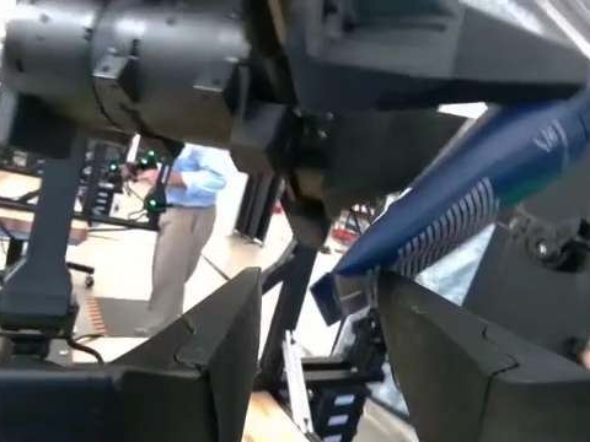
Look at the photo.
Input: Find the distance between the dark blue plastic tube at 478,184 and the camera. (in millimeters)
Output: 108 millimeters.
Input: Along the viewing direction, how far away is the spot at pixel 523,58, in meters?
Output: 0.110 meters.
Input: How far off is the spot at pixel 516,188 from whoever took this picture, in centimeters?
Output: 10.9 centimeters.
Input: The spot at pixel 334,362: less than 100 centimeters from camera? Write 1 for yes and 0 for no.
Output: 1
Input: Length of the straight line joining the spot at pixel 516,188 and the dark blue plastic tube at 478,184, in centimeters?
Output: 1.1 centimeters.
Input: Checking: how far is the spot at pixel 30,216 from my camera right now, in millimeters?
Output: 1355 millimeters.
